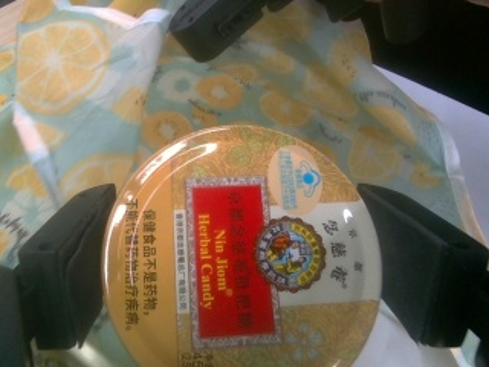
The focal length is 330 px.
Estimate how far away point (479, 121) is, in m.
0.34
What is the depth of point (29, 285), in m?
0.06
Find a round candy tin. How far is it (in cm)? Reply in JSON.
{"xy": [242, 269], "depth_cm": 6.9}
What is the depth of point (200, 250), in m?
0.07
